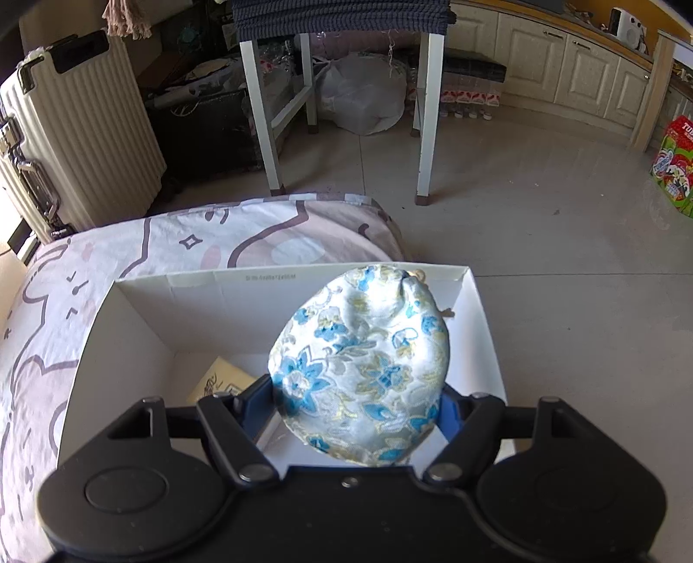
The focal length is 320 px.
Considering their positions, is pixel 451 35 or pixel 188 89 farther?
pixel 451 35

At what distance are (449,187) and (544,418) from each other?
2.446 ft

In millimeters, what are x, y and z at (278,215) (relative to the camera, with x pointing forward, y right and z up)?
(407, -99, 112)

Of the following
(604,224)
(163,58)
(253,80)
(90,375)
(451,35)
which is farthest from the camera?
(451,35)

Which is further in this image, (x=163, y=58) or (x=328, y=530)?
(x=163, y=58)

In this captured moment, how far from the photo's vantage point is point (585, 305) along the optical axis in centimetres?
51.2

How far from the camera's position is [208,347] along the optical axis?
0.919 feet

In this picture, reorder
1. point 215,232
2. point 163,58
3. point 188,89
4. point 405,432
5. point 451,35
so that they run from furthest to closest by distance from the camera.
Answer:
point 451,35
point 163,58
point 188,89
point 215,232
point 405,432

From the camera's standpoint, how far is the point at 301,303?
232 mm

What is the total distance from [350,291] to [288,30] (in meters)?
0.539

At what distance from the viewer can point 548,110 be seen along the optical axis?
3.603 feet

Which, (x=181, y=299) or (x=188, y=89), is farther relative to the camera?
(x=188, y=89)

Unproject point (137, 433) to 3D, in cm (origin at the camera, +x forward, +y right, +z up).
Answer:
(6.8, -5.9, -3.7)

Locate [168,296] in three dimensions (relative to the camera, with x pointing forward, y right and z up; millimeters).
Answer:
(216, -141, 2)

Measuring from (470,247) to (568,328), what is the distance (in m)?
0.251

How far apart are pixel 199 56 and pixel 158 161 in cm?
58.6

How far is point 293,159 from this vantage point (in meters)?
0.837

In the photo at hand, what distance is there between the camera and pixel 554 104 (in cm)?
107.0

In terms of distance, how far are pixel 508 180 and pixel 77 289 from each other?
3.200ft

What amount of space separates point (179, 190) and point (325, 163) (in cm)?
41.7

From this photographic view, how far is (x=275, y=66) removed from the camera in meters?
0.724

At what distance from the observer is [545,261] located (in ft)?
1.906

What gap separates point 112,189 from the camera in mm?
508
